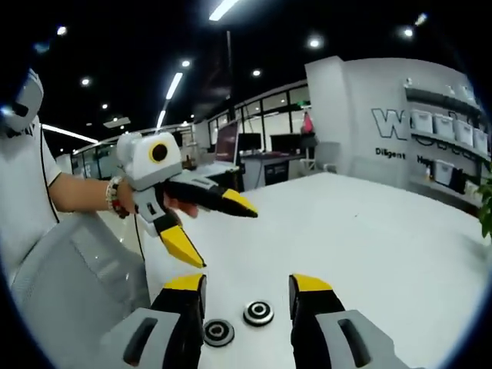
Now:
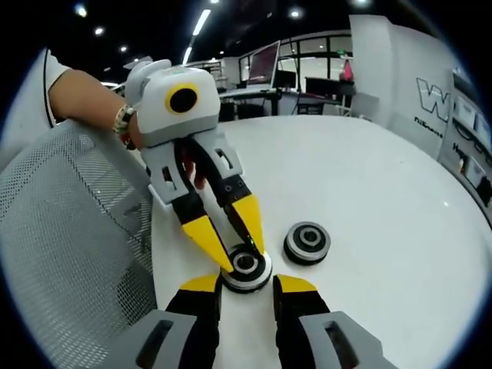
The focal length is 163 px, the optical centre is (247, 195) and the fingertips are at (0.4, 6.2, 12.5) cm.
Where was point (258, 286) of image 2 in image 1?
[226, 342]
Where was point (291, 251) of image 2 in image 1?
[248, 319]
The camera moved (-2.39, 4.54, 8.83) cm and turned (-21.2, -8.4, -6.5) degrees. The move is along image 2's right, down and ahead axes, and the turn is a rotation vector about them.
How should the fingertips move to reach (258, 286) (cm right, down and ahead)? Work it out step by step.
Match in image 1: (226, 342)
Lens distortion: too large to triangulate
Depth by eye ~ 11.1 cm
Right of the camera ~ 0.8 cm
Down from the camera ~ 7.0 cm
Offset = (right, down, depth) - fingertips = (0.8, 7.0, 11.1) - (0.4, 6.2, 12.5) = (0.4, 0.8, -1.4) cm
Between the fingers? yes
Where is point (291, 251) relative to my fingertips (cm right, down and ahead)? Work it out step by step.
Match in image 1: (248, 319)
Lens distortion: too large to triangulate
Depth by eye ~ 13.2 cm
Right of the camera ~ 3.8 cm
Down from the camera ~ 4.9 cm
Offset = (right, down, depth) - fingertips = (3.8, 4.9, 13.2) - (0.4, 6.2, 12.5) = (3.4, -1.3, 0.7) cm
Between the fingers? maybe
